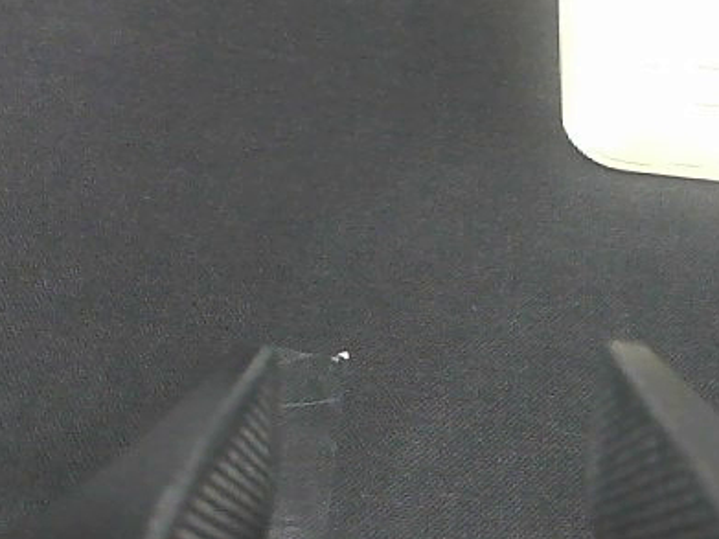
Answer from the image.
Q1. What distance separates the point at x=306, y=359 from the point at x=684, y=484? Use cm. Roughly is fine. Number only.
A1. 31

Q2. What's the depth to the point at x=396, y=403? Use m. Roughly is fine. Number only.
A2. 0.38

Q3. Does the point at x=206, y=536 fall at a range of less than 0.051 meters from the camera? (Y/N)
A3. N

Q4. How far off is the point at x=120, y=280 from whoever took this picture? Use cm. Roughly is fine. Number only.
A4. 41

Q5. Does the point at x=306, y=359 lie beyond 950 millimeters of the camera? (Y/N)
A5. N

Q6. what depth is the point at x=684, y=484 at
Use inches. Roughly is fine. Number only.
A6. 3

